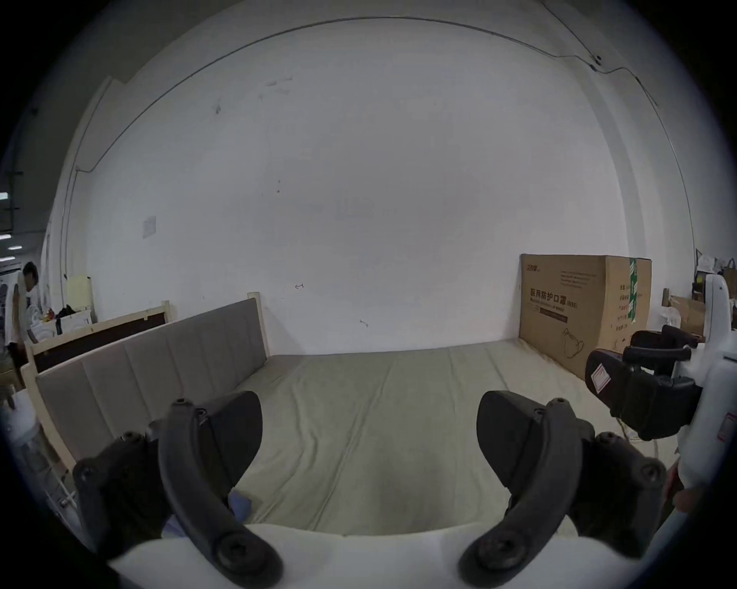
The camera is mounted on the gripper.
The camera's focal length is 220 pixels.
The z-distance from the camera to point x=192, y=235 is 108.9 centimetres.
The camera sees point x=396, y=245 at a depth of 107.6 centimetres.
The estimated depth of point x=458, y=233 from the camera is 105.2 centimetres.
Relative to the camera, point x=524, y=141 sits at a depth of 91.1 centimetres.
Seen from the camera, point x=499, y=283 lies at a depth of 108.0 centimetres.
